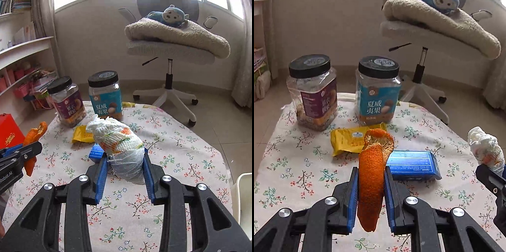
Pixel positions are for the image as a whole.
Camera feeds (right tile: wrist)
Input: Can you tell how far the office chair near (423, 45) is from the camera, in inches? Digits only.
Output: 21.0
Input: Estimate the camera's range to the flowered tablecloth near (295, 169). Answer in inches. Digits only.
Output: 10.7
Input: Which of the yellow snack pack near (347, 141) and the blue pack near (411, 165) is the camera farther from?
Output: yellow snack pack
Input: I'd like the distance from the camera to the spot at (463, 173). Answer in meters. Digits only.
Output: 0.324
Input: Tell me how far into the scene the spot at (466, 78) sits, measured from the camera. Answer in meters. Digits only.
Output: 1.304
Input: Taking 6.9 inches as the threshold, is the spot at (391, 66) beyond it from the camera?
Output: yes
